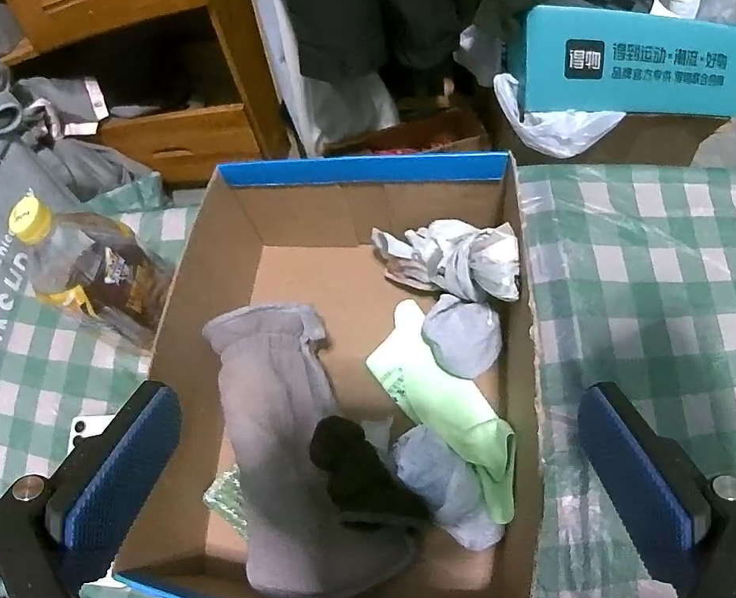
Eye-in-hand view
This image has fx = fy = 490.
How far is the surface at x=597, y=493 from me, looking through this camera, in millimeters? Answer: 286 mm from the camera.
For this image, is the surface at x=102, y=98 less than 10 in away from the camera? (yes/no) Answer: no
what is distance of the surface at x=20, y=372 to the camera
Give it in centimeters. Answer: I'd estimate 40.6 cm.
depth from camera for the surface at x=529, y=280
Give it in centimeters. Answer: That's 26.0 cm.
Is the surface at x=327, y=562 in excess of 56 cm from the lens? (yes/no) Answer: no
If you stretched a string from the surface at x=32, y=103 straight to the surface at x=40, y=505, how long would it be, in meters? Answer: Somewhere around 0.974 m.
